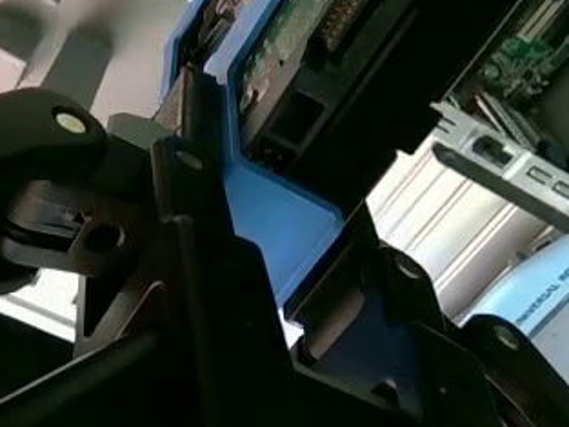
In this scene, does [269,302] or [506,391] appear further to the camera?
[506,391]

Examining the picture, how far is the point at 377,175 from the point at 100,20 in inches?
13.75

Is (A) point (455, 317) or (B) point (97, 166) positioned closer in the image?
(B) point (97, 166)

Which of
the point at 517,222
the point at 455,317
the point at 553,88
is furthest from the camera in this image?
the point at 455,317

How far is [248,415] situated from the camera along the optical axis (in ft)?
0.24

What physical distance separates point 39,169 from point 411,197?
456 mm

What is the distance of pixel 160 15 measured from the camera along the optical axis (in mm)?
441

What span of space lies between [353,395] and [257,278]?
0.02 m

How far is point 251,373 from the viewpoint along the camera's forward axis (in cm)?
7.8

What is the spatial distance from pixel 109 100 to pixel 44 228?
0.38 metres

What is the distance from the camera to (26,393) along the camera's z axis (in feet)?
0.23

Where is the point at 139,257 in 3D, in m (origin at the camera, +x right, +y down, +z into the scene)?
(-0.023, 0.007, 0.112)

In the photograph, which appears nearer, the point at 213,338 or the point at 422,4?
the point at 213,338

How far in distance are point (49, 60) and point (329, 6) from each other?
0.36 meters

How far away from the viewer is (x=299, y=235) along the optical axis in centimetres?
13.7

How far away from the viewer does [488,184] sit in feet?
1.21

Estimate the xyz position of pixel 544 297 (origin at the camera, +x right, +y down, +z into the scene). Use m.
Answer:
(0.187, 0.060, 0.542)

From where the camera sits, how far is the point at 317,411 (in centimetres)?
8.6

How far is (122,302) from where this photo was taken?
10.1 cm

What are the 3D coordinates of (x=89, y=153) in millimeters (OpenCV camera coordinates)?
(-29, -9, 104)

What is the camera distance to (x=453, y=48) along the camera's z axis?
128 millimetres

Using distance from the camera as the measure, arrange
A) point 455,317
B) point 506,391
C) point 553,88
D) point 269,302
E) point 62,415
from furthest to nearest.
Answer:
point 455,317 > point 553,88 > point 506,391 > point 269,302 > point 62,415
